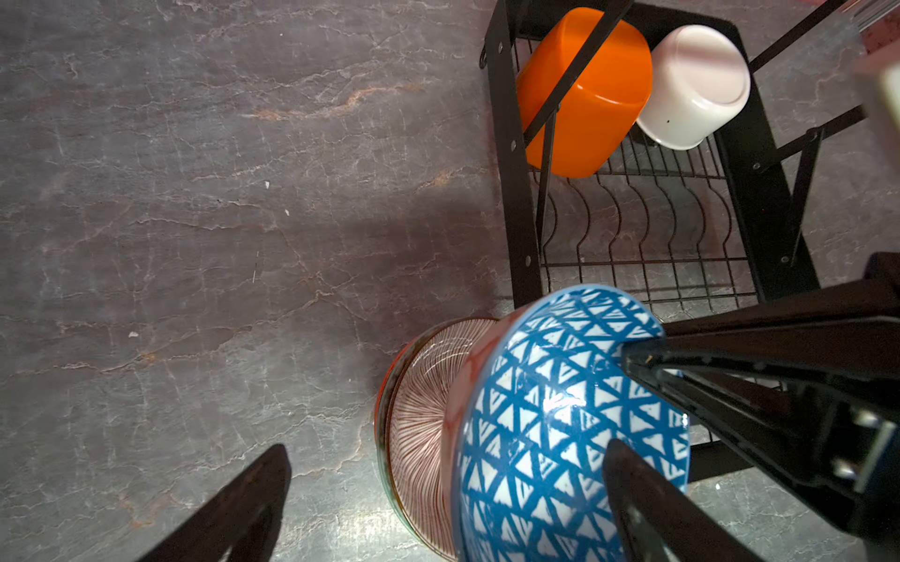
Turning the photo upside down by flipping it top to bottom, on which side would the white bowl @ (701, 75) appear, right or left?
right
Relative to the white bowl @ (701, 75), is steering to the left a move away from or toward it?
away from
